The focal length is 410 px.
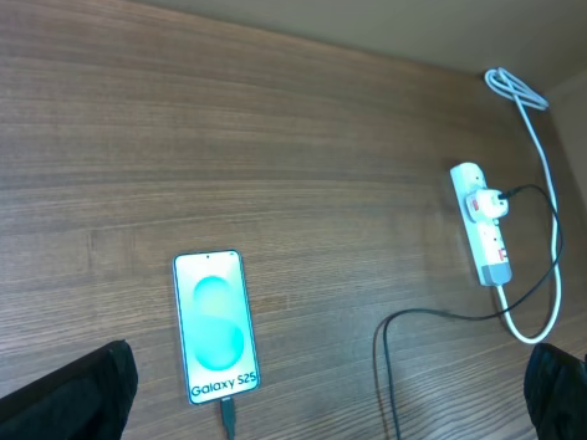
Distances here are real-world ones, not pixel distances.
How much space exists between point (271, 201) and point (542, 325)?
520mm

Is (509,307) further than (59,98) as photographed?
Yes

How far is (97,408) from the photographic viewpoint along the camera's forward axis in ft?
0.278

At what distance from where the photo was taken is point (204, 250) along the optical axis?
1.453 feet

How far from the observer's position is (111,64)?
0.464 metres

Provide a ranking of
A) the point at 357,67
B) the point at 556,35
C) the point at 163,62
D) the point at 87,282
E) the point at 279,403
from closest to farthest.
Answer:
1. the point at 87,282
2. the point at 279,403
3. the point at 163,62
4. the point at 357,67
5. the point at 556,35

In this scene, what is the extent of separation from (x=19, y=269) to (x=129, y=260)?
0.086 meters

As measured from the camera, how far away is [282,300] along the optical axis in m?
0.462

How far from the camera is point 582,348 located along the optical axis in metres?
0.676

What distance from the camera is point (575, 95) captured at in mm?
842

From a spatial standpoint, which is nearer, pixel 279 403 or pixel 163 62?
pixel 279 403

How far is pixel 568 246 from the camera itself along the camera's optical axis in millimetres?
755

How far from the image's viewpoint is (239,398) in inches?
16.19

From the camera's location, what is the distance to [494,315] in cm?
60.2

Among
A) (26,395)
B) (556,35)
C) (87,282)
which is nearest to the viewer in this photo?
(26,395)

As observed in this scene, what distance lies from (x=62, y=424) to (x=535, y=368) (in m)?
0.097

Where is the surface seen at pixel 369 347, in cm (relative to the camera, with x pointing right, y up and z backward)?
(9.6, -15.8, -49.2)

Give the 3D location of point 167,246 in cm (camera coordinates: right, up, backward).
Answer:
(-12.7, -2.7, -42.8)

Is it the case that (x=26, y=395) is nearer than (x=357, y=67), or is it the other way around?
(x=26, y=395)

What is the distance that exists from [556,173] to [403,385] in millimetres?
624

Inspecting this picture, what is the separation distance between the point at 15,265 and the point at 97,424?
345 millimetres

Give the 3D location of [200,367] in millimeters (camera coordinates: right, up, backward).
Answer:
(-88, -142, -398)
